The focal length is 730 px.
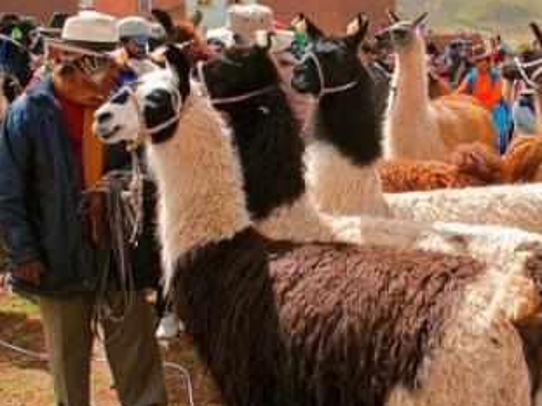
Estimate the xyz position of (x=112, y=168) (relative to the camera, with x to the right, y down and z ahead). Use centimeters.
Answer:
(-82, -19, 386)

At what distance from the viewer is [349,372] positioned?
84.9 inches

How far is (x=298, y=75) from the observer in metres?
3.99

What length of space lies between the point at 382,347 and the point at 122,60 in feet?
6.97

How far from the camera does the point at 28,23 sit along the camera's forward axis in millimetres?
11191

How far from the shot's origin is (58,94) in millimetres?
3696

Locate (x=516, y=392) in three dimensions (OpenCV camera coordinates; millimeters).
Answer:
(680, 523, 2024)

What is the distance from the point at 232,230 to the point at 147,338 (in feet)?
4.53

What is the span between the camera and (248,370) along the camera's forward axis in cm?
250

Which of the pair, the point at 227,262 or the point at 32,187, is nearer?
the point at 227,262

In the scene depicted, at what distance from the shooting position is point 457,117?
772 centimetres

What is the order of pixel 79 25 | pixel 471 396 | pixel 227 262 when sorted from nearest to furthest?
pixel 471 396
pixel 227 262
pixel 79 25

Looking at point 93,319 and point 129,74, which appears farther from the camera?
point 129,74

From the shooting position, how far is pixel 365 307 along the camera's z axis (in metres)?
2.18

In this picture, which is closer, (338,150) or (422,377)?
(422,377)

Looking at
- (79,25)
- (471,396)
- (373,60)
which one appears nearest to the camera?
(471,396)

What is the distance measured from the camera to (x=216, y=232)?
2845 mm

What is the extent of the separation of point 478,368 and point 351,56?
8.10ft

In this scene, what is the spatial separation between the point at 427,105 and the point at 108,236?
3563mm

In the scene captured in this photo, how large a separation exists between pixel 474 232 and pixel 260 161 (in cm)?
100

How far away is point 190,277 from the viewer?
9.18 feet

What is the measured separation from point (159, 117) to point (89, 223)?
1138 millimetres

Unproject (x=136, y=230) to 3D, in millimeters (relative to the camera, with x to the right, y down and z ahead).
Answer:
(-573, 115, 3210)
